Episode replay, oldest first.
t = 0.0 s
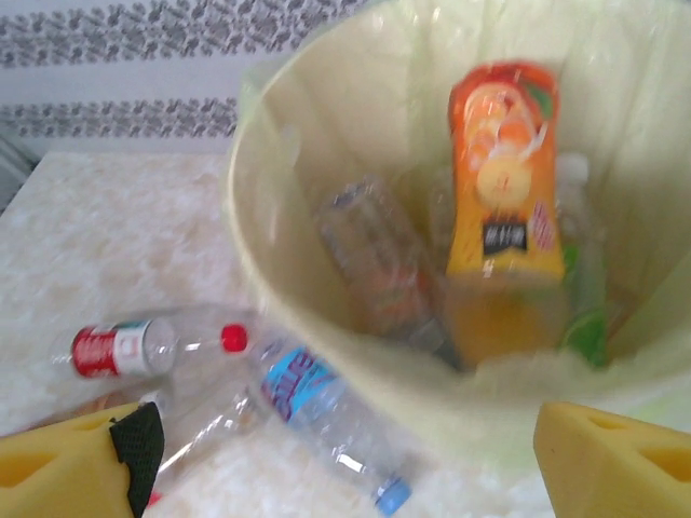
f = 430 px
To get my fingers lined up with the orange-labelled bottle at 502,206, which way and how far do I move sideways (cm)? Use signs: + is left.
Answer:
-8.4
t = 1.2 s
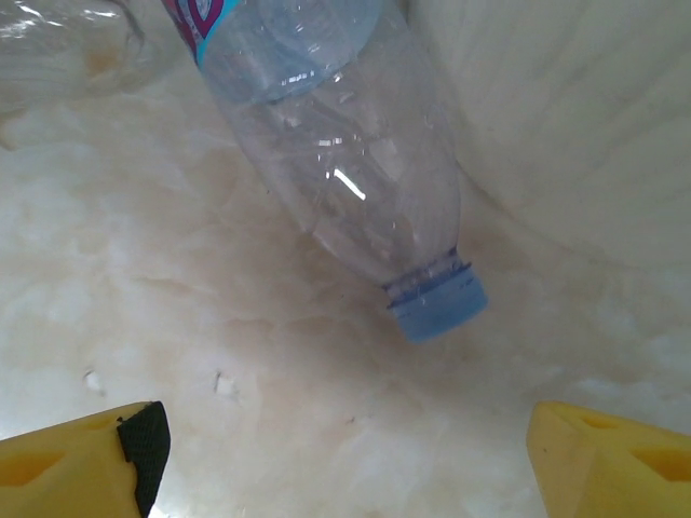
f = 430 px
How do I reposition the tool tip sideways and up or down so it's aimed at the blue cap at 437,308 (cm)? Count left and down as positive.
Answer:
(-2.8, -0.1)
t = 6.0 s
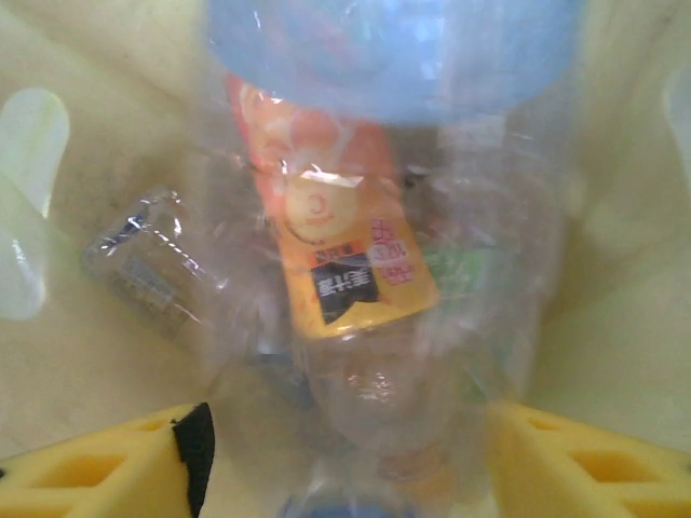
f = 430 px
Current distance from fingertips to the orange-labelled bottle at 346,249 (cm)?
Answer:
4.5
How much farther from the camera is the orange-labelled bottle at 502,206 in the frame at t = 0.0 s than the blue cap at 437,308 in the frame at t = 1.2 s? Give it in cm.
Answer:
9.4
